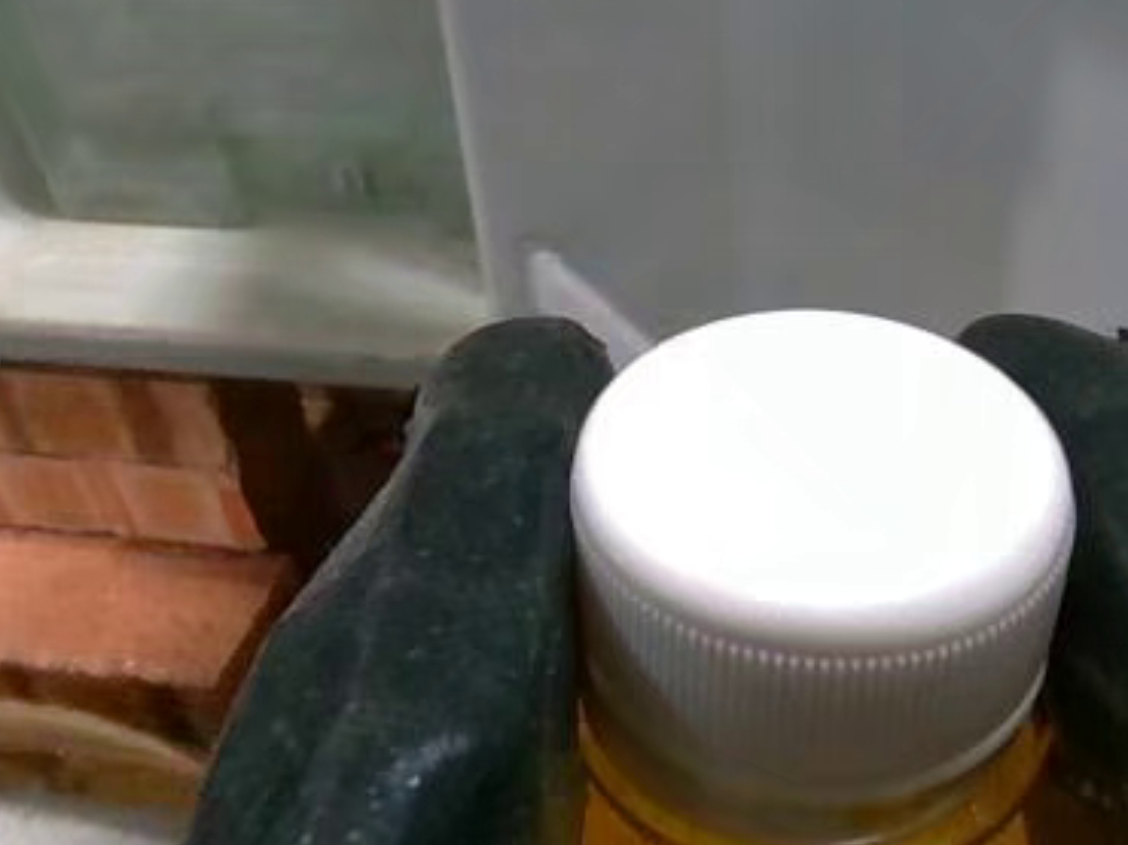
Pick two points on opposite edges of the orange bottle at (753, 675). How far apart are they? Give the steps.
Actual size ≈ 2.5 cm
Opposite edges: (589, 675), (1041, 675)
Apparent size = 1041 − 589 = 452 px
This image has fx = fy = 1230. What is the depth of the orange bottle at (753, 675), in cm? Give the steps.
Depth = focal length × actual size / apparent size = 1230 × 2.5 / 452 = 6.8 cm
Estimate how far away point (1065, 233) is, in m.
0.271
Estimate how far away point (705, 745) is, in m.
0.065
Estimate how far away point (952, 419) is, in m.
0.071
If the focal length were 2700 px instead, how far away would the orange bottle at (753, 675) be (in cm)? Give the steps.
Depth = focal length × actual size / apparent size = 2700 × 2.5 / 452 = 14.9 cm
